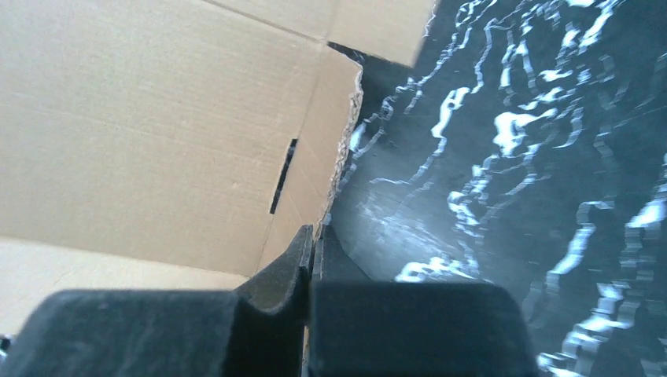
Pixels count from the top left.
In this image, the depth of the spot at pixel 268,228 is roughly 8 inches.
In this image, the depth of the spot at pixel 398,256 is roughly 11 inches.
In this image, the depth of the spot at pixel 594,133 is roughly 11 inches.
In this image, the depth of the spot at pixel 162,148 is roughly 7 inches.
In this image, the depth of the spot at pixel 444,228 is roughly 11 inches.
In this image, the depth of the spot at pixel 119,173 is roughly 8 inches.
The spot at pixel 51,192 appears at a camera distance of 8 inches.
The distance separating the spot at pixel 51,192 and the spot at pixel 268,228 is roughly 5 inches.
